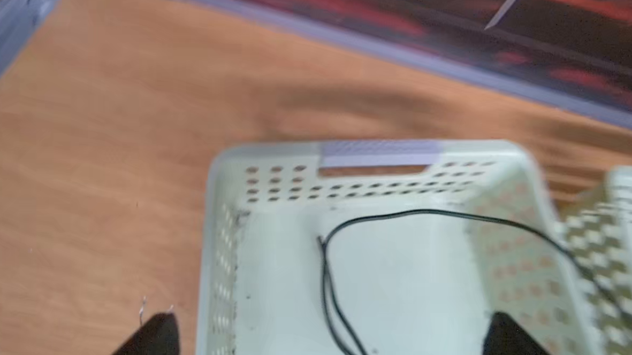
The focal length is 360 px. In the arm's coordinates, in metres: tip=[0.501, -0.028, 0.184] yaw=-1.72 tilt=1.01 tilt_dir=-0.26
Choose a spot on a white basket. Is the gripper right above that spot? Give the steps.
White basket: at (426, 272)
Going straight down, the gripper lands at: (276, 350)
Offset right in the picture ≈ 0.112 m
Offset up in the picture ≈ 0.048 m
Picture right, in the arm's axes = (cos(yaw), sin(yaw)) = (cos(-1.72), sin(-1.72)) = (-0.149, -0.989)
Picture up, in the arm's axes = (-sin(yaw), cos(yaw)) = (0.989, -0.149)
Move = offset right × picture right + offset up × picture up = 0.112 × (-0.149, -0.989) + 0.048 × (0.989, -0.149) = (0.031, -0.118) m
Target = tip + move = (0.501, -0.028) + (0.031, -0.118) = (0.532, -0.146) m
Distance to move = √(0.031² + (-0.118)²) = 0.122 m
Lined up (within 0.02 m)? 0.122 ≥ 0.02, so no
